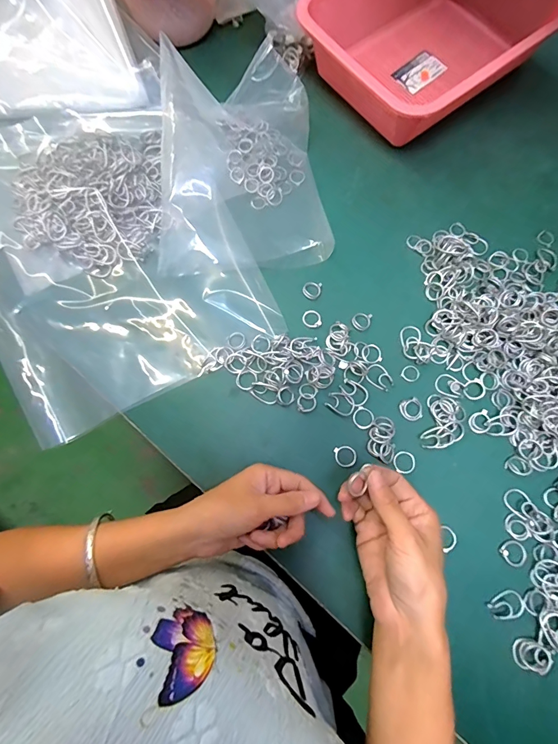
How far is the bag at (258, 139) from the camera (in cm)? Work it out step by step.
Opposite edges: (266, 38), (308, 266)
True span ≈ 27.0 cm
Span in pixels = sqrt((308 - 266)^2 + (266 - 38)^2) = 232 px
Focal length ≈ 380 px
Depth = focal length * true span / span in pixels = 380 * 27.0 / 232 = 44.2 cm
